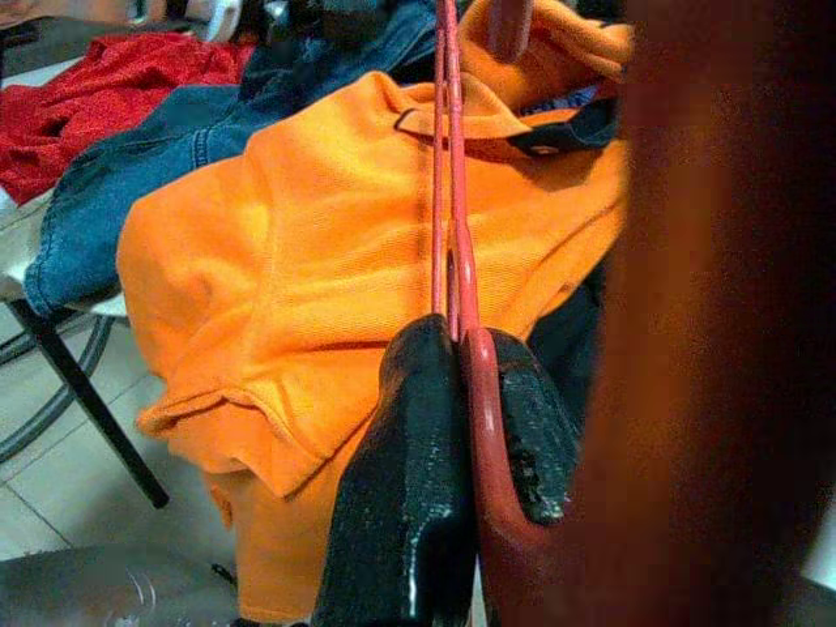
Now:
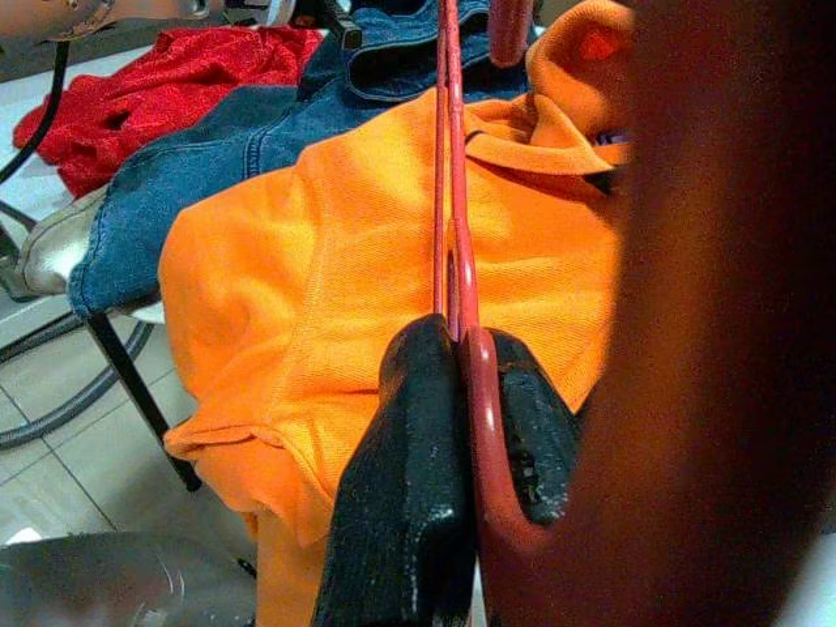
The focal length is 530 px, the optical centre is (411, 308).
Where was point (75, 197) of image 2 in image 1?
[19, 204]
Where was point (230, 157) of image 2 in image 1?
[178, 151]
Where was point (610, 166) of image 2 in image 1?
[530, 128]
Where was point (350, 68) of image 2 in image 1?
[289, 66]
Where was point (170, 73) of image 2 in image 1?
[107, 79]
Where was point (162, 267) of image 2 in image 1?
[120, 255]
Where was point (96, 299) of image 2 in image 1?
[54, 294]
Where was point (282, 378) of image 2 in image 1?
[248, 341]
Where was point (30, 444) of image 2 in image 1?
out of view
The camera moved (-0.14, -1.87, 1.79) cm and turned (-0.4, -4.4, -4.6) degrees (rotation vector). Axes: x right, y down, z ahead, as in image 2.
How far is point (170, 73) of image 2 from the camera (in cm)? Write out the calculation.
In image 1: (107, 79)
Lens distortion: small
Corrected for the turn = (107, 79) rotated by (0.4, 4.4, 4.6) degrees = (176, 62)
Shift in y = 62 - 73 = -11 px
Pixels from centre = 62 - 308 = -246 px
Depth = (focal length · move down - pixels from centre · move ahead) / shift = (530 · (-1.87) - (-246) · 1.79) / (-11) = (-991.1 - (-440.34)) / (-11) = -550.76 / (-11) = 50.1 cm
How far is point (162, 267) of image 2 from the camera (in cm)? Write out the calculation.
In image 1: (120, 255)
Lens distortion: small
Corrected for the turn = (120, 255) rotated by (0.4, 4.4, 4.6) degrees = (176, 233)
Shift in y = 233 - 267 = -34 px
Pixels from centre = 233 - 308 = -75 px
Depth = (focal length · move down - pixels from centre · move ahead) / shift = (530 · (-1.87) - (-75) · 1.79) / (-34) = (-991.1 - (-134.25)) / (-34) = -856.85 / (-34) = 25.2 cm
